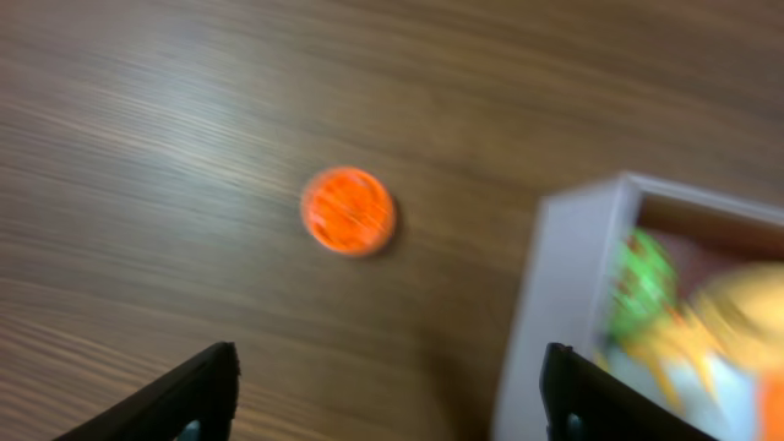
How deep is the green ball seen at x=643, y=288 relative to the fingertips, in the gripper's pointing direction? 3.8 in.
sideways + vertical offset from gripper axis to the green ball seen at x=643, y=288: Right 5.1 in / down 1.9 in.
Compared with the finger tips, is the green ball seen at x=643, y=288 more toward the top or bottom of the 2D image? Top.
